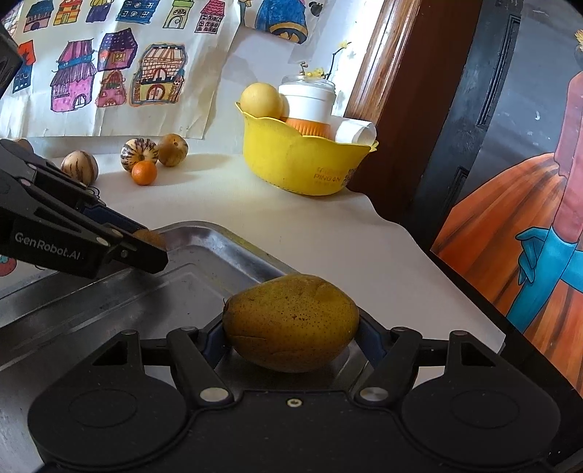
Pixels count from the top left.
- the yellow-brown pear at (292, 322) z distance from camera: 109 millimetres
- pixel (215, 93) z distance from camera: 380 millimetres
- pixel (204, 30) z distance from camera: 295 millimetres
